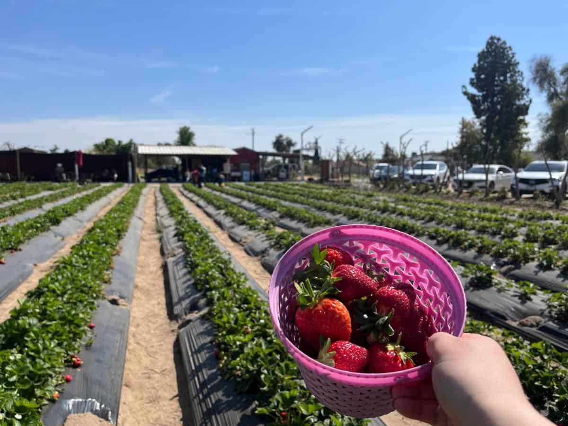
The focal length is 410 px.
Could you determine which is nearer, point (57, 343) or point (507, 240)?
point (57, 343)

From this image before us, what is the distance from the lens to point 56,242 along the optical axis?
30.3 ft

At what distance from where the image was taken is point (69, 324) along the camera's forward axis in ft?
13.6

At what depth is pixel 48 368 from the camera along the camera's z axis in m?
3.31

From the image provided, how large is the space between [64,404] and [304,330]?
2.54m

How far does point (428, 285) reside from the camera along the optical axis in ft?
6.64

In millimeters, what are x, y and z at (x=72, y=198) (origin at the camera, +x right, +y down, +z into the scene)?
(-9686, -662, 18594)

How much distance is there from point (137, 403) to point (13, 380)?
1.11m

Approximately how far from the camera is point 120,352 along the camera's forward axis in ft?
14.1

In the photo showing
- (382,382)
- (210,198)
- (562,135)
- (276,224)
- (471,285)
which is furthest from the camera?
(562,135)

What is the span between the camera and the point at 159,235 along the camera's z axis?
37.4 feet

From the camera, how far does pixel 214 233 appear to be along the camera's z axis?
39.5 feet

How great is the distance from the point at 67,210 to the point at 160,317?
855 centimetres

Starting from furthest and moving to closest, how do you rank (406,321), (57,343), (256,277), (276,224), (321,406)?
(276,224)
(256,277)
(57,343)
(321,406)
(406,321)

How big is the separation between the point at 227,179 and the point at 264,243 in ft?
94.4

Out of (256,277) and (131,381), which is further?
(256,277)

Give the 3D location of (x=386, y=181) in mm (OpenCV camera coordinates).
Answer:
(6427, -2013, 25562)

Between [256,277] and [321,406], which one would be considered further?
[256,277]

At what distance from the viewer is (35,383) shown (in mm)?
3094

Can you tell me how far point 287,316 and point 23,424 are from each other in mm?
1969

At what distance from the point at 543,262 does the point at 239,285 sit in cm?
499

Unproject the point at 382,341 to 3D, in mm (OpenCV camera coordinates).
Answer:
(381, 494, 1566)

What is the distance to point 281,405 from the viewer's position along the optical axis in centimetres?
296
